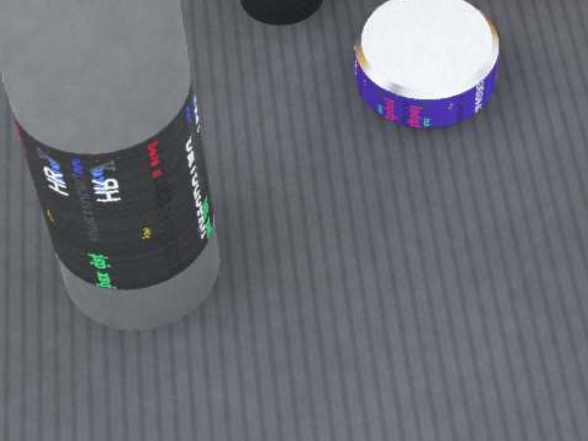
the can at [426, 60] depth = 91 cm
the surface at [150, 142] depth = 74 cm
the surface at [384, 218] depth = 89 cm
the surface at [463, 116] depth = 92 cm
